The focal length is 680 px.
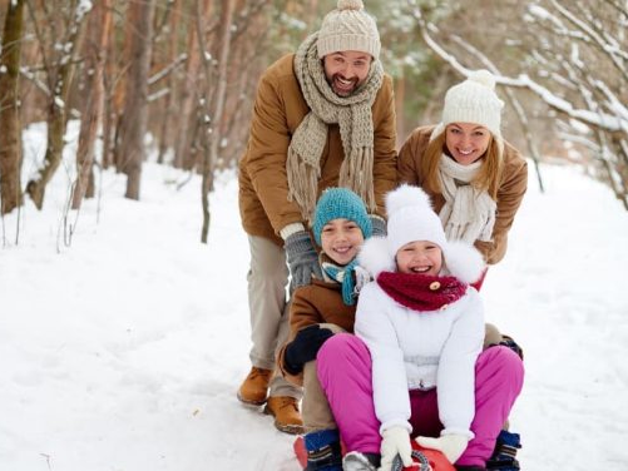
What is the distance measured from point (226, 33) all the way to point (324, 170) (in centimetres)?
453

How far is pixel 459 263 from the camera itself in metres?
2.61

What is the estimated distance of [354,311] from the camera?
277cm

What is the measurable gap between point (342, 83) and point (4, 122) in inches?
147

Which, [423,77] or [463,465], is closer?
[463,465]

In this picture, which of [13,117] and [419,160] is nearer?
[419,160]

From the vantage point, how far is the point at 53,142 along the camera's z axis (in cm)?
633

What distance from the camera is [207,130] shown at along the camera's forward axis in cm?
684

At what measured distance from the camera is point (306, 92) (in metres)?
2.96

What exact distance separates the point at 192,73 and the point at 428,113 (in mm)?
10899

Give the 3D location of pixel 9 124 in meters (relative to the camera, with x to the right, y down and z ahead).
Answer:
(-2.48, -0.90, 5.55)

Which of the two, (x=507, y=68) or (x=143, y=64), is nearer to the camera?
(x=143, y=64)

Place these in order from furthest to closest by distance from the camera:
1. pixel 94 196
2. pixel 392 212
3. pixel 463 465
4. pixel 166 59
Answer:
pixel 166 59 > pixel 94 196 > pixel 392 212 > pixel 463 465

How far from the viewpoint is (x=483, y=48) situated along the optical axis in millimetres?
18029

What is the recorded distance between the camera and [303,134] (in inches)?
118

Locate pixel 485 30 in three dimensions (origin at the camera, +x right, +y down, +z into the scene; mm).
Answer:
(2889, -3447, 11393)

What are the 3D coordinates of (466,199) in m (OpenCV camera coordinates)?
(0.67, -0.16, 2.98)

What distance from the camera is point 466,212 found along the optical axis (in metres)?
2.98

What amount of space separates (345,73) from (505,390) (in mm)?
1451

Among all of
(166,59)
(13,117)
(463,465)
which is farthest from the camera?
(166,59)

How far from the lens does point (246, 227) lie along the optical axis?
10.8ft

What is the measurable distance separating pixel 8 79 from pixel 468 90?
13.9 ft

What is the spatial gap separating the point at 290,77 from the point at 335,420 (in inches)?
59.4
